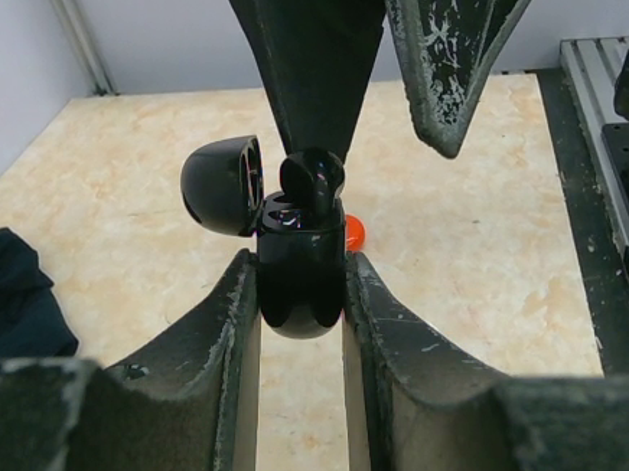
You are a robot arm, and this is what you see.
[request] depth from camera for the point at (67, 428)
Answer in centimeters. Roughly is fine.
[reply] About 4 cm
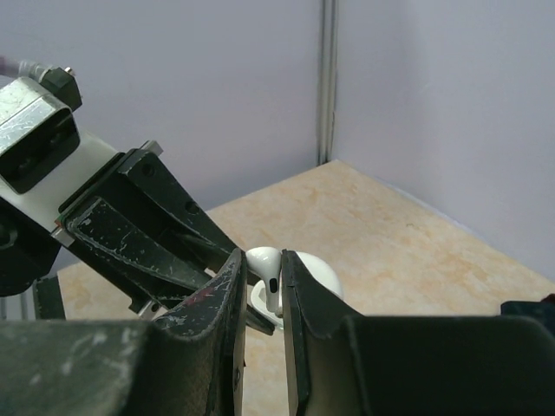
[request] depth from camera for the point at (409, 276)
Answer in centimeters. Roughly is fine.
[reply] About 59 cm
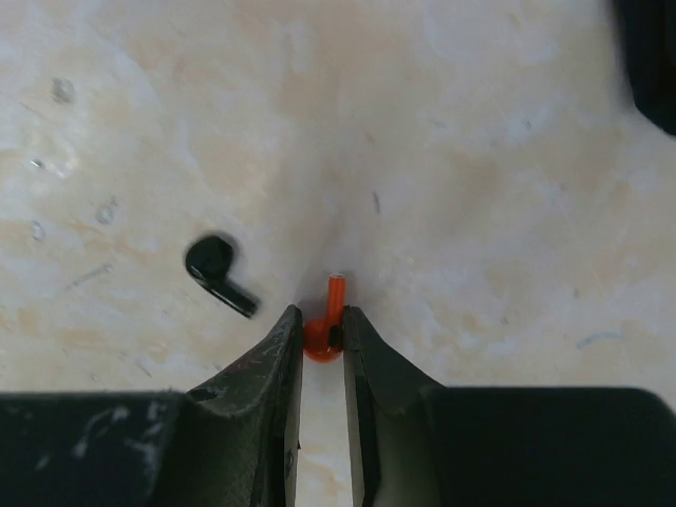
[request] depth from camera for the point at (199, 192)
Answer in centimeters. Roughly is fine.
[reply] About 14 cm
